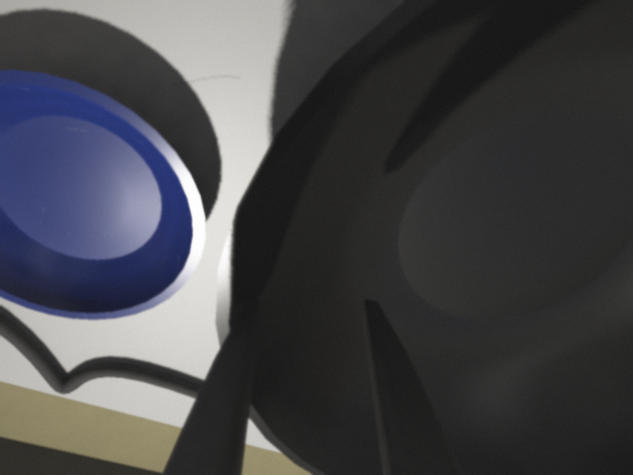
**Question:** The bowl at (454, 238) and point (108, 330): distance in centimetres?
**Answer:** The distance separating the bowl at (454, 238) and point (108, 330) is roughly 13.0 cm.

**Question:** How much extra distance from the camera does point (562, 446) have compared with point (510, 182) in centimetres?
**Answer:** Behind point (510, 182), at a greater camera distance, sits point (562, 446), by 3.0 cm.

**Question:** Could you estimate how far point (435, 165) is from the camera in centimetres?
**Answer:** The range from the camera to point (435, 165) is 13.5 cm.

